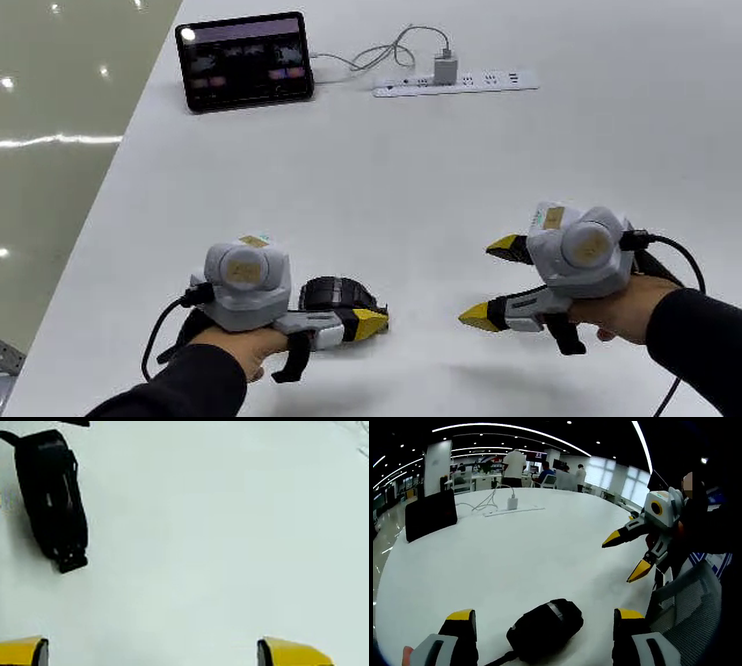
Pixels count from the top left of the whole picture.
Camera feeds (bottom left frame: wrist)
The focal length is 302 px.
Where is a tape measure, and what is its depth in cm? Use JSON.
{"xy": [50, 493], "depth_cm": 22.1}
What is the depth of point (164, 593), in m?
0.217
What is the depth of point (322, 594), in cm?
20.7
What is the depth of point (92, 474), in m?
0.327
